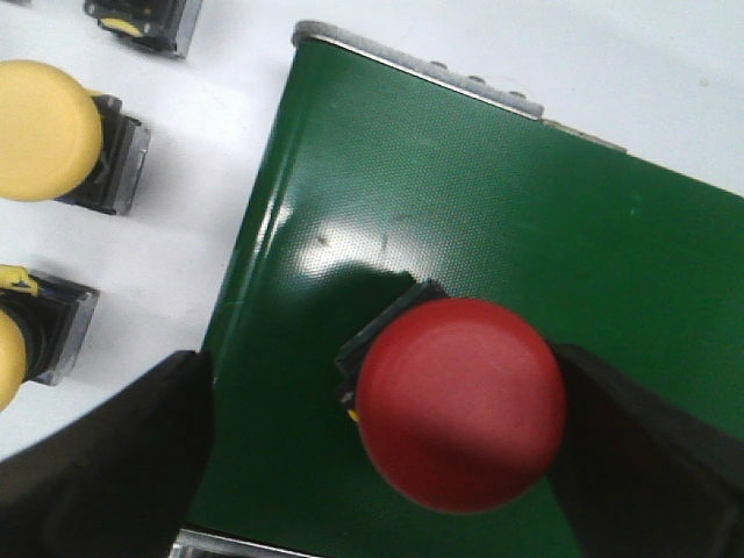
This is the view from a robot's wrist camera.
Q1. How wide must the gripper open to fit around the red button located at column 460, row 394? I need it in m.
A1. 0.037 m.

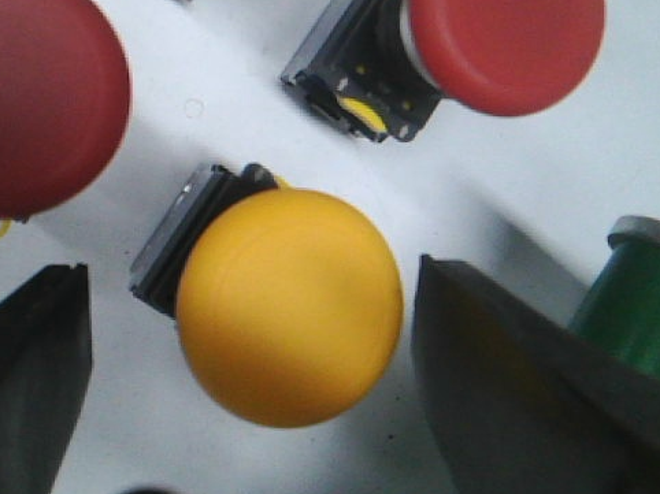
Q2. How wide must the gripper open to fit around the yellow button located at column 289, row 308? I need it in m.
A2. 0.037 m.

